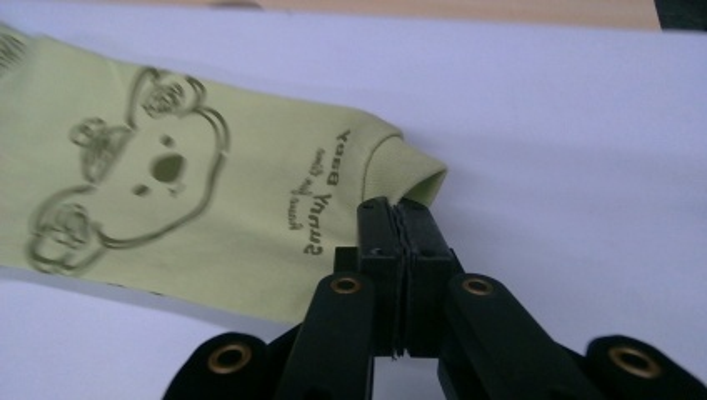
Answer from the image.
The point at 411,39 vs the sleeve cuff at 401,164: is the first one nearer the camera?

No.

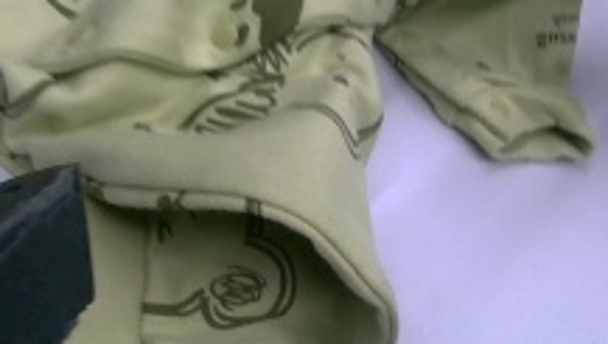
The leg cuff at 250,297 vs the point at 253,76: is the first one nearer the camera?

Yes.

